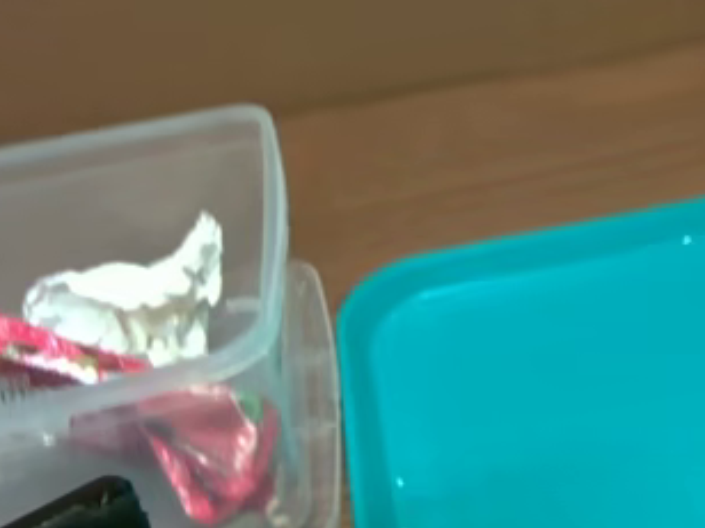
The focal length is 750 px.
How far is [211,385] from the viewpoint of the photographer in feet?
0.74

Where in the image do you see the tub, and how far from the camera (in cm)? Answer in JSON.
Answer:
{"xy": [264, 300], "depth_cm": 24.2}

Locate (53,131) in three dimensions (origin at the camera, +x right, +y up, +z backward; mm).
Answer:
(-222, 102, -620)

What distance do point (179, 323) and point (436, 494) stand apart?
0.440 ft

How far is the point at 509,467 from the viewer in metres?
0.29

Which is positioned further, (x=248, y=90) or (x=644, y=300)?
(x=248, y=90)

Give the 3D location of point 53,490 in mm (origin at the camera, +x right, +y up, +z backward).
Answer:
(-88, -68, -247)

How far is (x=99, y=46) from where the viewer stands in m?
0.58

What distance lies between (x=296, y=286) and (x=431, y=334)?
3.28 inches

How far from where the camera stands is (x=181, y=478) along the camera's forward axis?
0.819 feet

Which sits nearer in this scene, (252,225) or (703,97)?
(252,225)

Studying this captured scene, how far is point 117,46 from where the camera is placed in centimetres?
58.5

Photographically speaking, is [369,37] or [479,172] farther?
[369,37]

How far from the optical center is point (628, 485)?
0.27 m

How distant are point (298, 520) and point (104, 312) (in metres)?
0.12

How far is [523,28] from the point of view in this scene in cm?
58.5

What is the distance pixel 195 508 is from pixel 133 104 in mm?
421

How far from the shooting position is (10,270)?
40.5 centimetres
